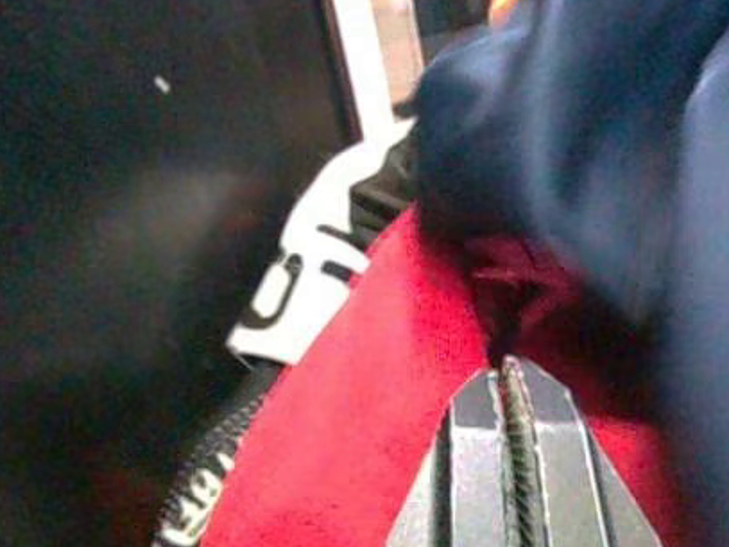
<question>How far is the red garment seen at x=317, y=529 from where the picture was taken? In cm, please. Digits only.</question>
<answer>11.1</answer>
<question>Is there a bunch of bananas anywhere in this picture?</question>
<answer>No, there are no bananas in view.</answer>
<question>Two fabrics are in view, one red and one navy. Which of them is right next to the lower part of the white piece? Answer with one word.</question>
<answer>Red</answer>
<question>Report the point-to-point distance between the red garment seen at x=317, y=529 and the point at x=550, y=393. In cm, please. Digits only.</question>
<answer>4.4</answer>
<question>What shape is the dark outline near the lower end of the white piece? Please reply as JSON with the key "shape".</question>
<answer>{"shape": "rounded rectangle"}</answer>
